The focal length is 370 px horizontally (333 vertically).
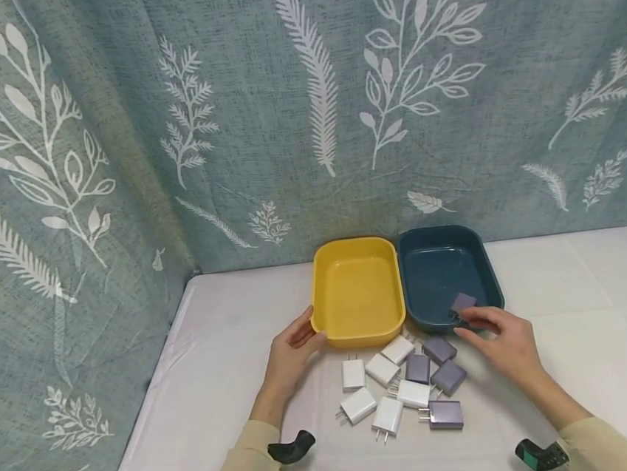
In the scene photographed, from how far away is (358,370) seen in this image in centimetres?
59.5

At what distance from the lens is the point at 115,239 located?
55.7 cm

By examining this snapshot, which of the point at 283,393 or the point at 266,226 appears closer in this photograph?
the point at 283,393

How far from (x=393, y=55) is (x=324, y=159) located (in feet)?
0.62

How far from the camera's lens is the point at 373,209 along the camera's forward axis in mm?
694

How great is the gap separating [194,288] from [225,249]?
5.76 inches

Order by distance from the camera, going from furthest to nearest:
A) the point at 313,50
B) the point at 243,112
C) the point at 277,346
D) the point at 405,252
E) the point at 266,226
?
the point at 405,252 → the point at 266,226 → the point at 277,346 → the point at 243,112 → the point at 313,50

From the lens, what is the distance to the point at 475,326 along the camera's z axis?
54.4 cm

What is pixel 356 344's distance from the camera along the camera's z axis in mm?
629

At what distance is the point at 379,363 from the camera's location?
59.7cm

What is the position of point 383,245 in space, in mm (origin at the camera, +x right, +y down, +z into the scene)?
(142, 22, 733)

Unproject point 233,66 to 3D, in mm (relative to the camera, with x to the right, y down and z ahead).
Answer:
(-102, -241, 475)

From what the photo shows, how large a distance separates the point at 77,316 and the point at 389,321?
1.552 ft

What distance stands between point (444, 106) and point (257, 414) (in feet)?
1.84

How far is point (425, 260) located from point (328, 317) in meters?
0.24

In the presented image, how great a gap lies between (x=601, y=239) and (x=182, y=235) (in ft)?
2.83

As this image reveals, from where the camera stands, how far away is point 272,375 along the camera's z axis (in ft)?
1.87

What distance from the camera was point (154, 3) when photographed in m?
0.44

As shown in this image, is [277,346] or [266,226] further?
[266,226]

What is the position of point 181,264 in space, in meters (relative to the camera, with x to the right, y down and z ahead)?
(-0.277, 0.067, 0.802)

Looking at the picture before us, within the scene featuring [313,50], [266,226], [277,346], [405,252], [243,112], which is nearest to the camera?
[313,50]

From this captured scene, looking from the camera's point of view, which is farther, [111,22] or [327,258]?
[327,258]

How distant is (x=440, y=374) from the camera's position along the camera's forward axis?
0.56 m
